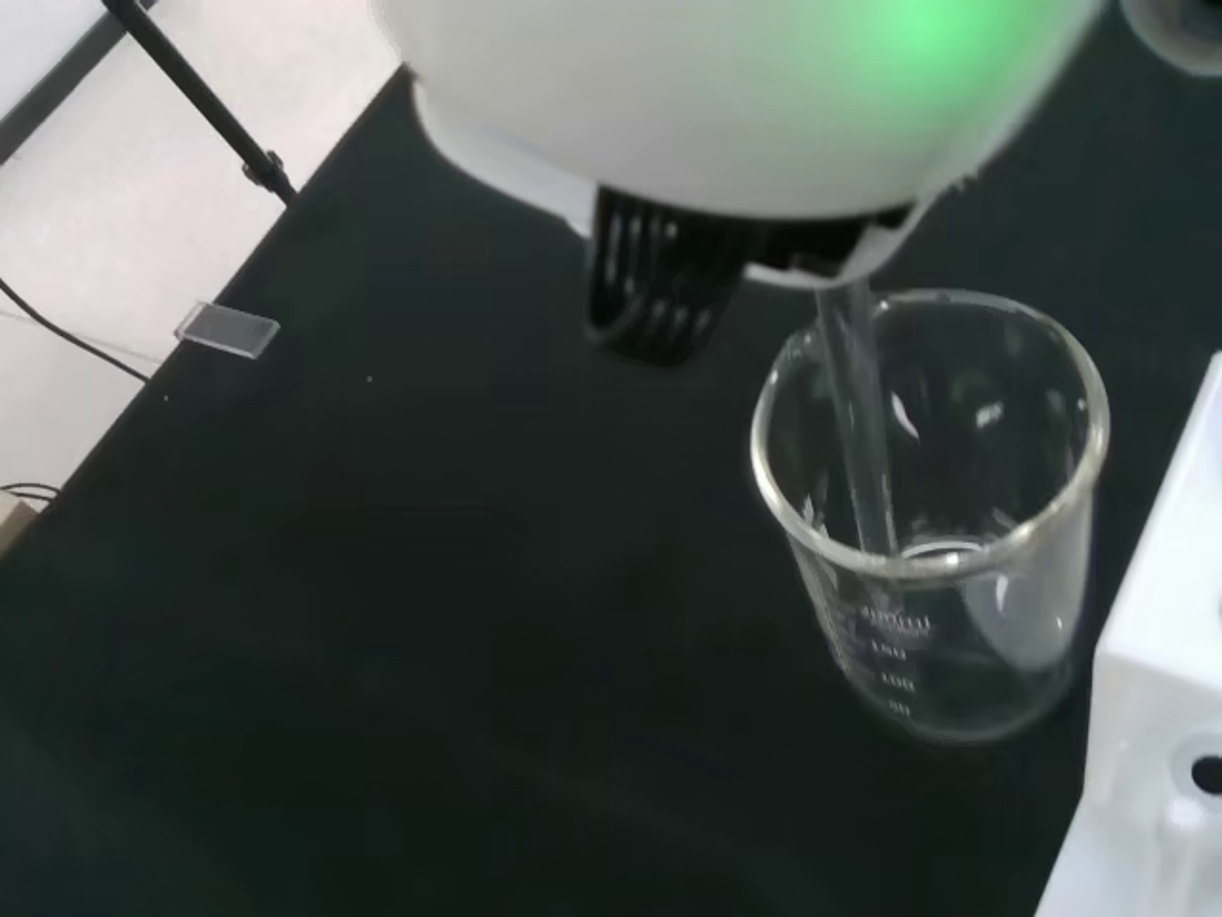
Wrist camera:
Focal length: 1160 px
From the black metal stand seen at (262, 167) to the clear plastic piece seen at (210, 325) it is 65.8 cm.
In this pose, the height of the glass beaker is 9.8 cm.
